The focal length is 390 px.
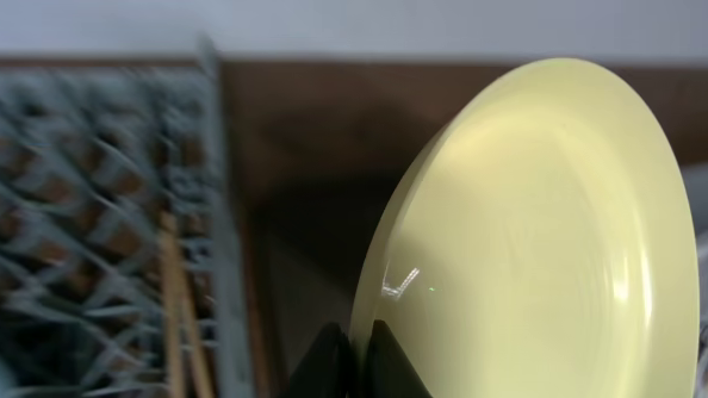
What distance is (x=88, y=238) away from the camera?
0.985 feet

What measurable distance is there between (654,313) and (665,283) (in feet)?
0.051

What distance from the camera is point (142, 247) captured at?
306mm

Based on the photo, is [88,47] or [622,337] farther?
[88,47]

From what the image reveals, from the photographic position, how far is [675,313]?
179 millimetres

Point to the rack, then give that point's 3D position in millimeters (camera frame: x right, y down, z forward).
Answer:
(73, 205), at (-228, 5, 309)

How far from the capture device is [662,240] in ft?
0.567

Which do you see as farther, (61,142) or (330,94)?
(330,94)

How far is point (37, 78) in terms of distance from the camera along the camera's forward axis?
1.100ft

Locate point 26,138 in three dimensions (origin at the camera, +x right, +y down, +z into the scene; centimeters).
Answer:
(-27.7, -5.1, 32.2)

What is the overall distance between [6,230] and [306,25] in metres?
0.325

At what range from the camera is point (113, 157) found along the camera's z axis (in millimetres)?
332

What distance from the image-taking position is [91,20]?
0.358 m

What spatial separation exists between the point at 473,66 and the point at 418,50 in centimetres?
8.1

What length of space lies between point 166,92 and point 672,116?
2.174 feet

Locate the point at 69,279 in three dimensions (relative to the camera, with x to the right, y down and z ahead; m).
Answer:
(-0.214, 0.060, 0.285)

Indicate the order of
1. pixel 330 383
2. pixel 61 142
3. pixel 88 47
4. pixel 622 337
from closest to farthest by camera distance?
pixel 330 383 → pixel 622 337 → pixel 61 142 → pixel 88 47

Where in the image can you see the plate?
[538,253]

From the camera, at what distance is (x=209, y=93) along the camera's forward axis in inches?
14.70
